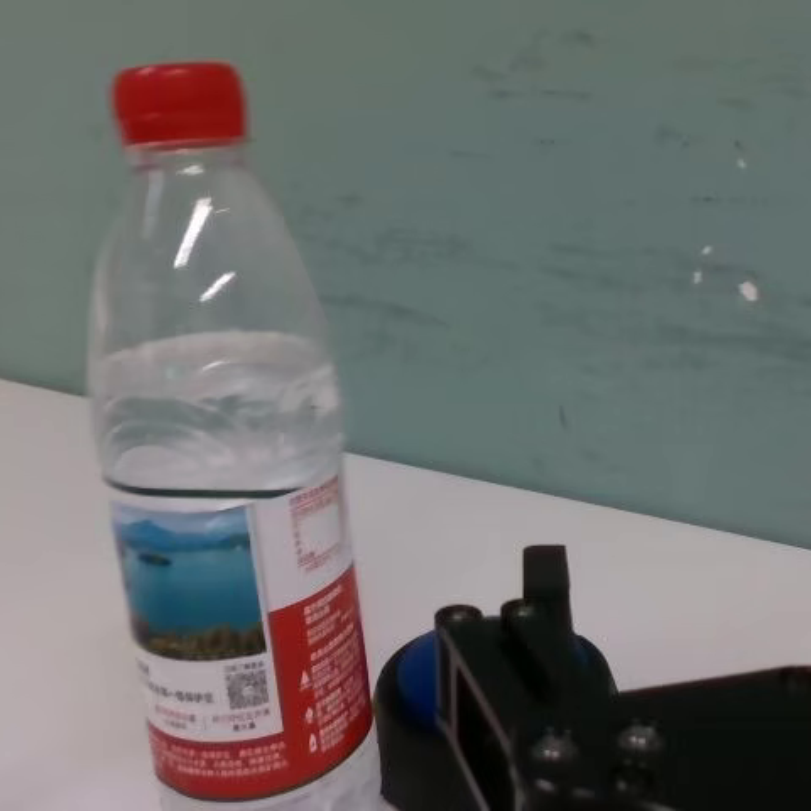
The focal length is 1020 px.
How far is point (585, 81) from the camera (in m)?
0.50
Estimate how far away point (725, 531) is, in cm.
52.6
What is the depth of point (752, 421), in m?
0.50
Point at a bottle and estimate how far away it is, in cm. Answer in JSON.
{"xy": [213, 389], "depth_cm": 25.2}
